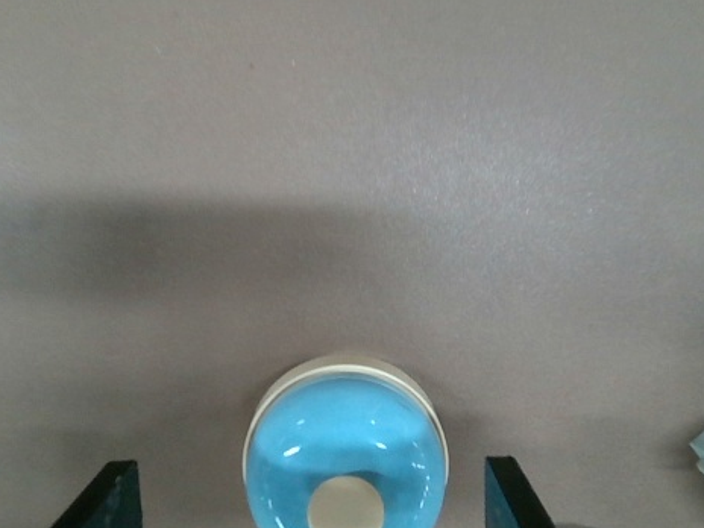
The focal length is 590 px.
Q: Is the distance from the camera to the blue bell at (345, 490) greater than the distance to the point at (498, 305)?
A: No.
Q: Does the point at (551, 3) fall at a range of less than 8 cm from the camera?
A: No.
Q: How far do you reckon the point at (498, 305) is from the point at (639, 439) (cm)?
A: ~6.5 cm.
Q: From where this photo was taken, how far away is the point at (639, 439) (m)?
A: ~0.192 m.
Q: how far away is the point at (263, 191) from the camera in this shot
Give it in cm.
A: ~18.3 cm.
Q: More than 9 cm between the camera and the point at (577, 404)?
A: Yes.
